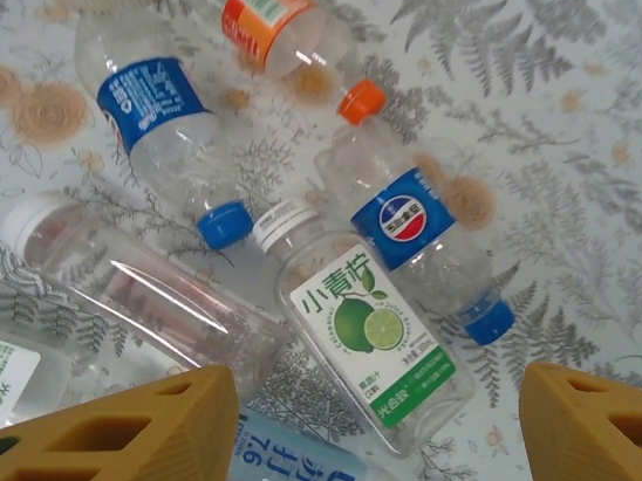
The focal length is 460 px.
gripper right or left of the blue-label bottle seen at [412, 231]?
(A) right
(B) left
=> (B) left
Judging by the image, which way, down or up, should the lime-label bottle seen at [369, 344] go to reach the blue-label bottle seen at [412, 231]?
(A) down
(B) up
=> (B) up
